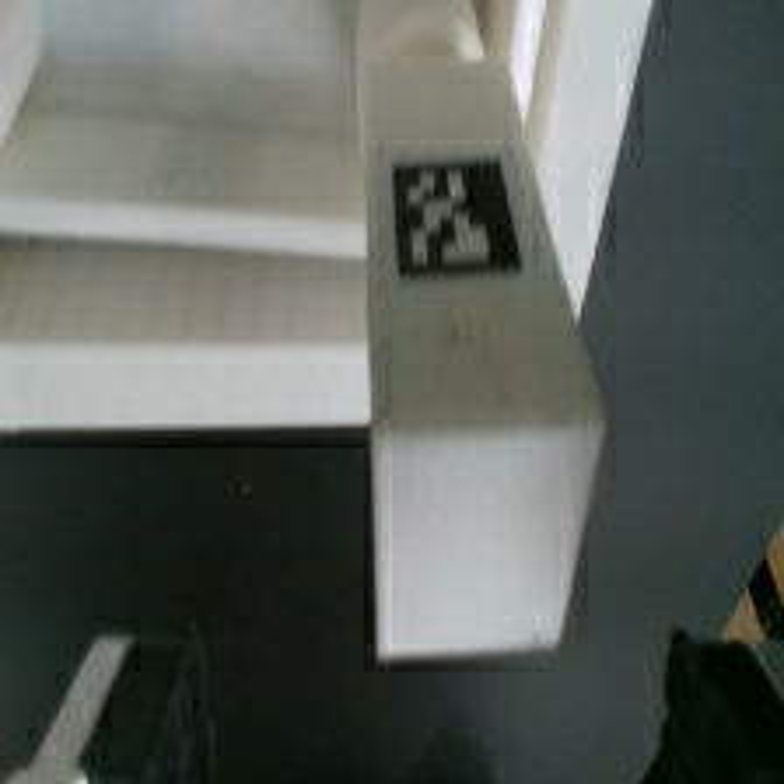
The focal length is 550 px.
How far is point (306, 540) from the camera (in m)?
0.248
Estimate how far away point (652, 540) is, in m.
0.266
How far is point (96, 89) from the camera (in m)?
0.156
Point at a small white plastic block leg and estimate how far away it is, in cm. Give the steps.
Location: (488, 425)
Endpoints: (373, 361), (587, 356)
Apparent span = √((587 − 373)² + (361 − 356)²) = 214 px
Physical span ≈ 3.0 cm
Distance from the camera = focal length × physical span / apparent span = 550 × 3.0 / 214 = 7.7 cm
